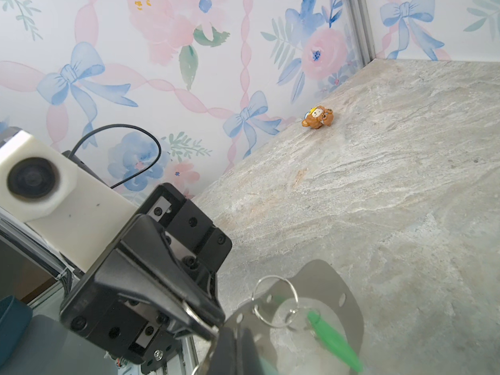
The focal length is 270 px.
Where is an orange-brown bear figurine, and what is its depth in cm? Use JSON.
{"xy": [320, 116], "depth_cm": 62.1}
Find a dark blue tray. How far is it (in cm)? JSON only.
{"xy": [1, 322], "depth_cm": 61.6}
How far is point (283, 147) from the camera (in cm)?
67.1
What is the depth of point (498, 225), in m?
0.317
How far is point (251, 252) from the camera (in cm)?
48.2
